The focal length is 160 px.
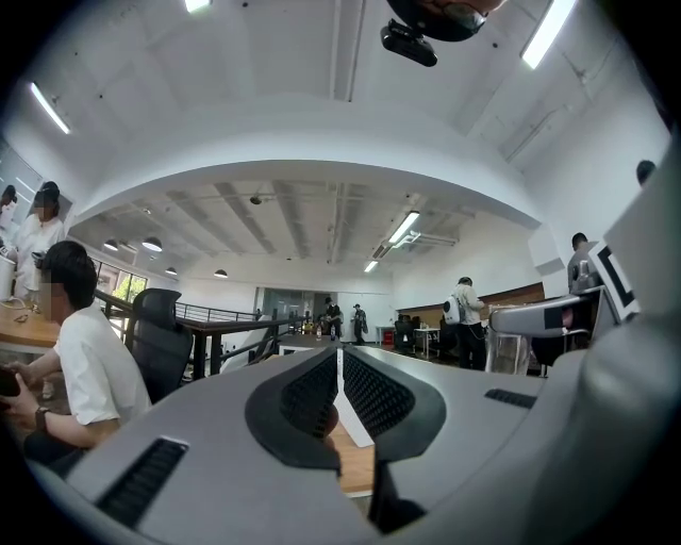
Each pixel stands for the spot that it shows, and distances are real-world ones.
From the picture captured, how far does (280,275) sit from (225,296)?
98.24 inches

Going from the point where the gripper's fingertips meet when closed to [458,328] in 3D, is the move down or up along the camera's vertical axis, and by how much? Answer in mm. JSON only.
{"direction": "down", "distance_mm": 912}

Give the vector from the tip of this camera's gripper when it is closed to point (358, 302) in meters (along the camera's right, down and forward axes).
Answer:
(0.663, 1.190, 5.933)

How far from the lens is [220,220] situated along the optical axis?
4471mm

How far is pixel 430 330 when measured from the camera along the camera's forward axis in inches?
155.90

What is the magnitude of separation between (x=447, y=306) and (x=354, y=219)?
10.100ft

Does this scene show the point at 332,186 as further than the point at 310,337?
Yes

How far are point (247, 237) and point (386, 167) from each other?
19.513 ft

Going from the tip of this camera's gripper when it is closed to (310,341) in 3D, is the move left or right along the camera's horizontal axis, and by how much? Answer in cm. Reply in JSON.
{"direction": "left", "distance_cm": 45.8}

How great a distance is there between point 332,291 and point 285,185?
13.344 feet

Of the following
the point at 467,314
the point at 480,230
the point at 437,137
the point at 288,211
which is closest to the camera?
the point at 437,137

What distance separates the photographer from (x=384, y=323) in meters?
5.956

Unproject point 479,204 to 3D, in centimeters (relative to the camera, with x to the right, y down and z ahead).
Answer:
(147.1, -69.5, 132.4)

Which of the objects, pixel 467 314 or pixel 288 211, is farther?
pixel 288 211

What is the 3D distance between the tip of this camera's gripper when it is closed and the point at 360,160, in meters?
1.342

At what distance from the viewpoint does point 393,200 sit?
328.6 cm

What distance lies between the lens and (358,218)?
4.192m

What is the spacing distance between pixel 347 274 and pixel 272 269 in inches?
117.95

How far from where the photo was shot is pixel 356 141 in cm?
117.3

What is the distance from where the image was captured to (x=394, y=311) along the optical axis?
20.036ft

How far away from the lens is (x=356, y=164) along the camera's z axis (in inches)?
42.84

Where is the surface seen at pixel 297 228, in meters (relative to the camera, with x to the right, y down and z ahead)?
(-1.365, -1.335, 4.924)

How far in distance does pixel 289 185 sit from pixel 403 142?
2.679 metres

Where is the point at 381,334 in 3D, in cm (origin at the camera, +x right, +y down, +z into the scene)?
(157.8, 248.7, 585.3)

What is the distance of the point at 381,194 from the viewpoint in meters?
3.232

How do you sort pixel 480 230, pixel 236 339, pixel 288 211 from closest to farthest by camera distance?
pixel 480 230 → pixel 288 211 → pixel 236 339

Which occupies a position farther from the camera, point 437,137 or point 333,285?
point 333,285
